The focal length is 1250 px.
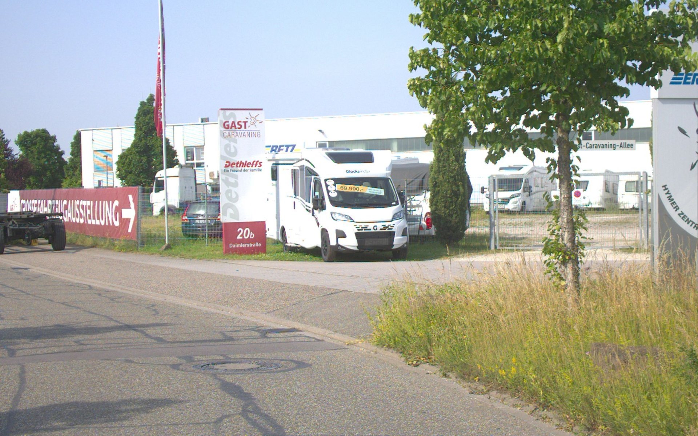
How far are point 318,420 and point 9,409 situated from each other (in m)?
2.51

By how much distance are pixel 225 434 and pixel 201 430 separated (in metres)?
0.23

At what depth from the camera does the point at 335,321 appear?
1641 cm

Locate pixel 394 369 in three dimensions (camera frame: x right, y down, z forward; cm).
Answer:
(45, 146, 1178)

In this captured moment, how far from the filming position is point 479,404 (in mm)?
9545

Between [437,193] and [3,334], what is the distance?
888 inches

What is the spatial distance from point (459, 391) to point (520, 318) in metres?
0.80

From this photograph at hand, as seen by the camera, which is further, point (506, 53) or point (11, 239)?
point (11, 239)

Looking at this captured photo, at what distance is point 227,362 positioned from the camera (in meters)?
12.3

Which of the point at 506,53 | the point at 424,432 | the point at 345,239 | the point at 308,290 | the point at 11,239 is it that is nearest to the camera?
the point at 424,432

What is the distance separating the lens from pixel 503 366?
33.9 feet

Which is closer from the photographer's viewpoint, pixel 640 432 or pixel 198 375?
pixel 640 432

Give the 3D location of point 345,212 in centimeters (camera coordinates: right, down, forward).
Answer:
(-4, -3, 3000)

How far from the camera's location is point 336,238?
30.2 m

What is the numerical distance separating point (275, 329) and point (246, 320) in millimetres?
1298

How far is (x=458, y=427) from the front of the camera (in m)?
8.58

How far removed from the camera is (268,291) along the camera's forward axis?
21.7m

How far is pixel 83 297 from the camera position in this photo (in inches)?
890

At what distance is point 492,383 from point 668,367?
214 centimetres

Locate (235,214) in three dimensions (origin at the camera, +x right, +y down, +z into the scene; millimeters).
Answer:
(-3017, 11, 33618)

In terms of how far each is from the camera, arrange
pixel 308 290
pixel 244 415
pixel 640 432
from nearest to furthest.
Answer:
pixel 640 432 → pixel 244 415 → pixel 308 290

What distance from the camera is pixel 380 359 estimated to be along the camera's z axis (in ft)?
41.3
